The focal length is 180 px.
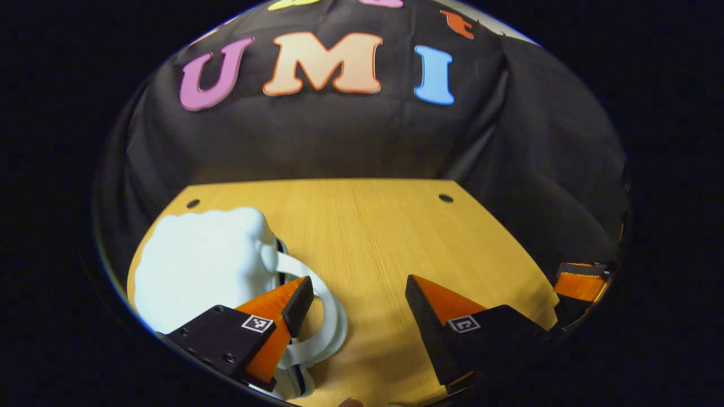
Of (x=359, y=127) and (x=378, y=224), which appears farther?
(x=359, y=127)

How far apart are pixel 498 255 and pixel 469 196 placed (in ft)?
0.97

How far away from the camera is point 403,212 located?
46.4 centimetres

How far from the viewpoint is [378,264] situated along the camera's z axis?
12.56 inches

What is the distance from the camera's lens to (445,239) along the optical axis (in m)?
0.38

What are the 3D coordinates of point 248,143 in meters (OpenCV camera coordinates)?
(-0.365, -0.231, 0.469)

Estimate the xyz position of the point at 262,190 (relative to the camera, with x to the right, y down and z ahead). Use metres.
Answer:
(-0.305, -0.055, 0.501)

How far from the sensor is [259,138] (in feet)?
1.54

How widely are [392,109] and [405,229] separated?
1.390 feet

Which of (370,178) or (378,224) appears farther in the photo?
(370,178)

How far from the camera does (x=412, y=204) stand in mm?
499

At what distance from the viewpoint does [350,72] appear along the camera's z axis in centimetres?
39.9

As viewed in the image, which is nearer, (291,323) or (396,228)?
(291,323)

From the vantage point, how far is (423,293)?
0.347ft

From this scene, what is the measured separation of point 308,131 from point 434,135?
1.451ft

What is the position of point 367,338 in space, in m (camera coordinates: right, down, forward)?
(0.010, 0.215, 0.192)

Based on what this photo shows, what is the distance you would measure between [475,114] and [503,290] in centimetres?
72.3

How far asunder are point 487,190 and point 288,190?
0.93 meters

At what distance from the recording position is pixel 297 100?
425mm

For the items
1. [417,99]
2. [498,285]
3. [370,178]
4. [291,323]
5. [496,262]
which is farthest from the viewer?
[370,178]

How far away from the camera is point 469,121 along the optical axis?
56.4 cm

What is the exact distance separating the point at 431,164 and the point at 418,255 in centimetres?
47.2

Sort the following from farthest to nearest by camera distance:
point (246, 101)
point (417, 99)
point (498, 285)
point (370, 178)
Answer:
1. point (370, 178)
2. point (417, 99)
3. point (246, 101)
4. point (498, 285)
